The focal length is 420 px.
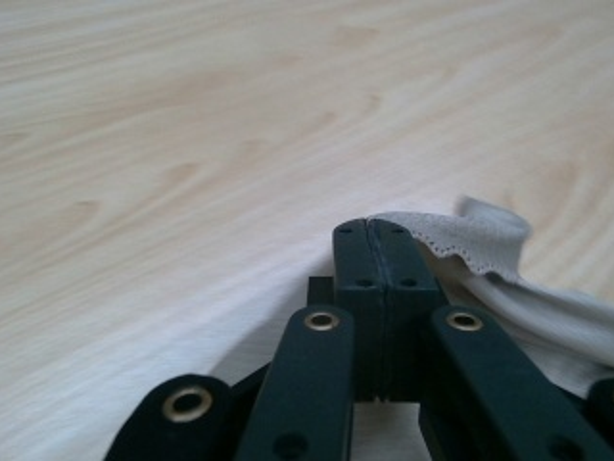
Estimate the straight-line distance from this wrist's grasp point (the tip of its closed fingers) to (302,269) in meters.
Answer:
0.07

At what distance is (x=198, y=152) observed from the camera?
221mm

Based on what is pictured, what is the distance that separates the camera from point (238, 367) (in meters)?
0.16

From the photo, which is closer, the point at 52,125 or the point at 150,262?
the point at 150,262

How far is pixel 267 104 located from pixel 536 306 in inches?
6.92

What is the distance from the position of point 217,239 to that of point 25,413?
9.3cm

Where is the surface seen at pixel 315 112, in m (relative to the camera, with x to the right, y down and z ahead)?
(0.005, -0.069, 0.243)

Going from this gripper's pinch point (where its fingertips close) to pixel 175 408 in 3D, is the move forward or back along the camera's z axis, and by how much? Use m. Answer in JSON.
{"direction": "back", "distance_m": 0.053}

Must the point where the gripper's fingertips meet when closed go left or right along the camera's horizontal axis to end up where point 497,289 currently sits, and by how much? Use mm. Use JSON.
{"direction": "right", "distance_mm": 65}

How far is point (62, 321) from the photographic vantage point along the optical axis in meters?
0.17

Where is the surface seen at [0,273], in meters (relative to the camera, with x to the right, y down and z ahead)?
(-0.126, 0.018, 0.177)

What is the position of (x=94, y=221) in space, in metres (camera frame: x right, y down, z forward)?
(-0.096, -0.004, 0.194)

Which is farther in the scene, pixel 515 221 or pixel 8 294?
pixel 515 221

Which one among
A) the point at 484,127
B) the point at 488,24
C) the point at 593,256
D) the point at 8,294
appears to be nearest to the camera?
the point at 8,294

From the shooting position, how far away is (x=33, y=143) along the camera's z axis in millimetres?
220

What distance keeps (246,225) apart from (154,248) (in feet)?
0.14

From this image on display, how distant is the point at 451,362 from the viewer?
6.3 centimetres

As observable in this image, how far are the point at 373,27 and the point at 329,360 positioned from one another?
0.958ft

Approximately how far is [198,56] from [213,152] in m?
0.09

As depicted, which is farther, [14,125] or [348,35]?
[348,35]

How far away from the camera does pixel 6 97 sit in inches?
9.41

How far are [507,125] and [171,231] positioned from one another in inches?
7.85

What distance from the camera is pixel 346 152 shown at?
0.23 meters

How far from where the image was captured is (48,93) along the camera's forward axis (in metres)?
0.24

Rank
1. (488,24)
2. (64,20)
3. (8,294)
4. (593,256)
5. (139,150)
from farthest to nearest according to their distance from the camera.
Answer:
1. (488,24)
2. (64,20)
3. (139,150)
4. (593,256)
5. (8,294)

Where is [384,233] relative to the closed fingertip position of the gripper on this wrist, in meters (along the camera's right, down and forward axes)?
(0.009, -0.007, 0.015)

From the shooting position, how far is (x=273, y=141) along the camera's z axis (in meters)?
0.23
